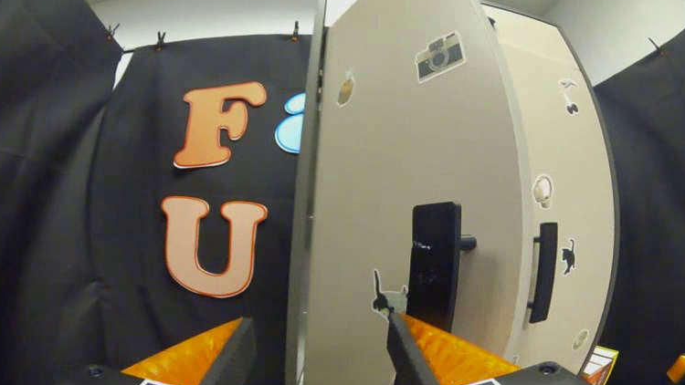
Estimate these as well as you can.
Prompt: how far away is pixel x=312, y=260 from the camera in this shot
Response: About 318 millimeters.

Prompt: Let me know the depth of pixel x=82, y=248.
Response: About 503 millimeters.

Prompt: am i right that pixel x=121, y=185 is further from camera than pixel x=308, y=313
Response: Yes.

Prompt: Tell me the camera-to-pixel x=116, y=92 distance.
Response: About 652 millimeters.

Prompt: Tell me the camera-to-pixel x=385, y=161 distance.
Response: About 253 millimeters.

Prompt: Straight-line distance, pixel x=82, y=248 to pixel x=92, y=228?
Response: About 69 millimeters.

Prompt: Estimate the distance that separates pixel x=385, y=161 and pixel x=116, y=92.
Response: About 893 millimeters.

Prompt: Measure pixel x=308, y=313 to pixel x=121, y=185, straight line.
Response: About 658 millimeters.

